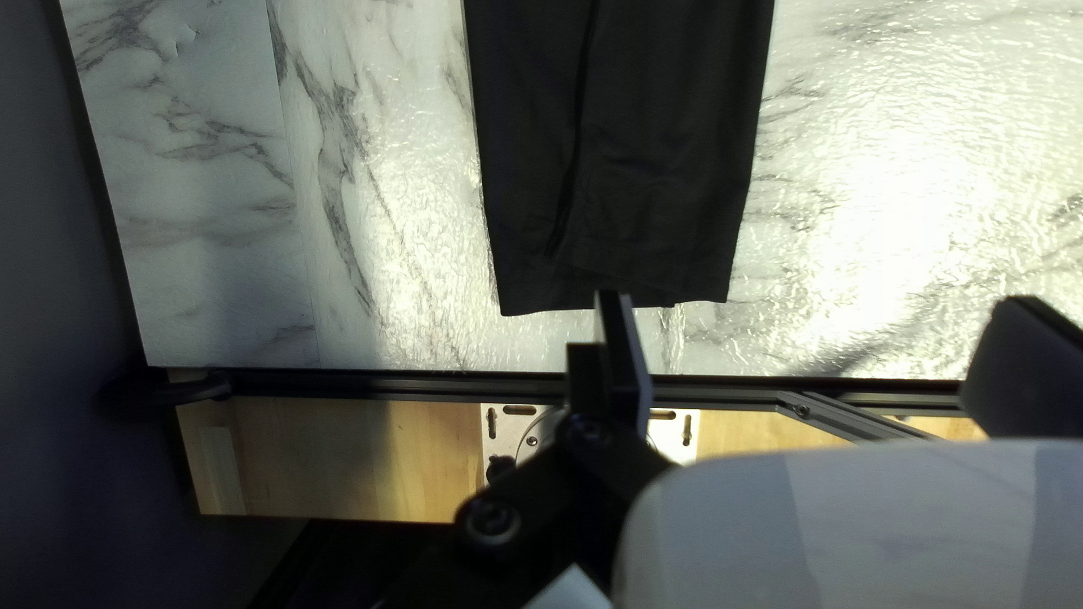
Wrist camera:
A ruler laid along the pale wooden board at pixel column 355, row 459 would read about 28 cm.
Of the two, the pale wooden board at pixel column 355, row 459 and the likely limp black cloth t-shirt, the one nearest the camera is the likely limp black cloth t-shirt.
